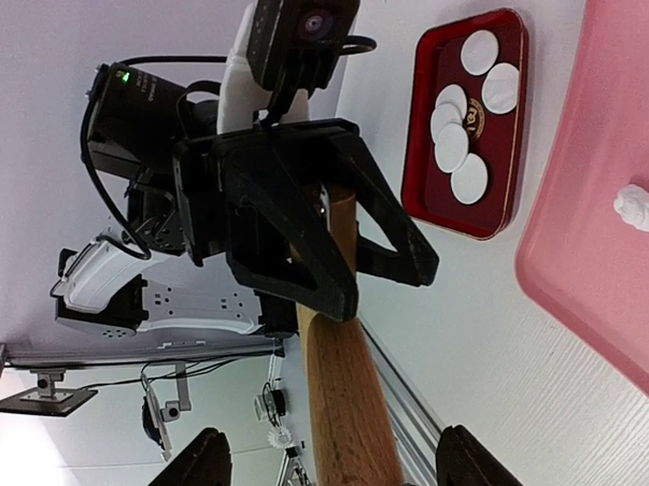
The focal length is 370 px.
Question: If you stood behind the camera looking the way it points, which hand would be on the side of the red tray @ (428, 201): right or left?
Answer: Right

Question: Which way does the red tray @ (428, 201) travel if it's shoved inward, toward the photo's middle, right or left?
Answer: Left

